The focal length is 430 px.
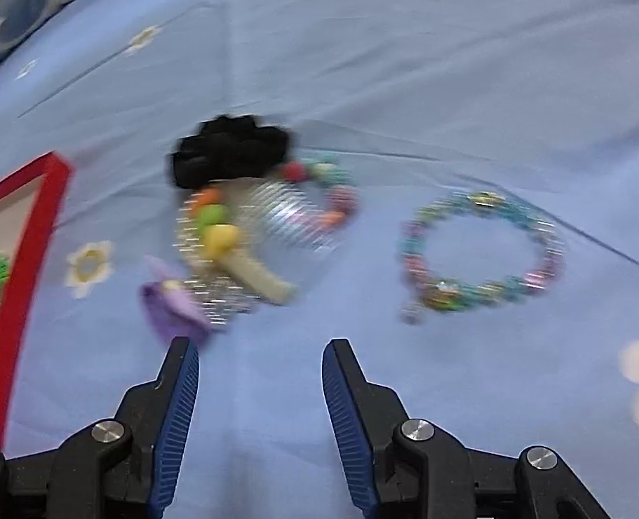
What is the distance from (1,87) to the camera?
0.594 meters

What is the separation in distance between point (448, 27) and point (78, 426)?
33.4cm

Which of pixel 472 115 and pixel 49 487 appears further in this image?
pixel 472 115

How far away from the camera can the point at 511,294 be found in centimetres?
16.1

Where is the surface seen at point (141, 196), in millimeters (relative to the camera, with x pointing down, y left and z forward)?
(-43, 122, 278)

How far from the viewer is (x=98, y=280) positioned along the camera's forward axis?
253 mm

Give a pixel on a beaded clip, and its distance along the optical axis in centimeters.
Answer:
[236,247], 20.3 centimeters

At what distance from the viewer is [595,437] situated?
120mm

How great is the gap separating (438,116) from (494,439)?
16.1cm

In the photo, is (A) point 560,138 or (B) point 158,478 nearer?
(B) point 158,478

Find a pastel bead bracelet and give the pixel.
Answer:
(480, 247)

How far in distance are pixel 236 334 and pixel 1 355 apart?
177 mm

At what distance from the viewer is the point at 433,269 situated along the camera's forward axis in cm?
17.9

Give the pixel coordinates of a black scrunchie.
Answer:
[229, 156]

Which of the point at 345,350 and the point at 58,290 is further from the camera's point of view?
the point at 58,290

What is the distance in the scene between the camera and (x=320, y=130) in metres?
0.245

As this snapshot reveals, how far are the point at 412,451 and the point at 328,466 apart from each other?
87mm

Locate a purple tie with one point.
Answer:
(170, 311)

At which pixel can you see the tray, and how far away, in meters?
(33, 247), 0.278 meters

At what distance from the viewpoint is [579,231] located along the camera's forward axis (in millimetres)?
161

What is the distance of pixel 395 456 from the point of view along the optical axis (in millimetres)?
78

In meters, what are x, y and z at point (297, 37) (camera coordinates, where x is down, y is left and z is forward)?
(-0.169, 0.012, 0.300)
